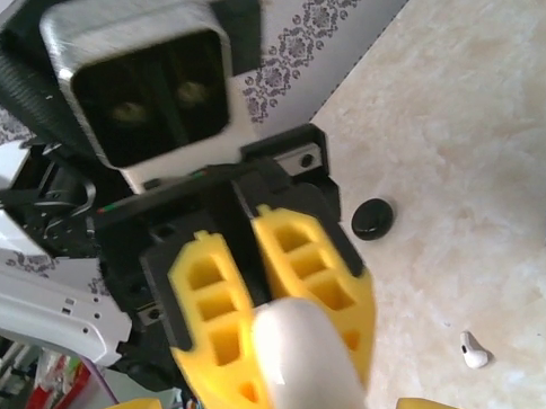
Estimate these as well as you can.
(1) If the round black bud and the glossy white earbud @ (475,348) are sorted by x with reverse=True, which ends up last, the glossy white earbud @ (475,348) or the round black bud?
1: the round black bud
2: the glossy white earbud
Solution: 1
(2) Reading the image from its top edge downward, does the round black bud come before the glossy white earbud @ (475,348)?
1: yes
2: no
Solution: 1
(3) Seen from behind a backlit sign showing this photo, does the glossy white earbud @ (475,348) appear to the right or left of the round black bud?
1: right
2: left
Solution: 2
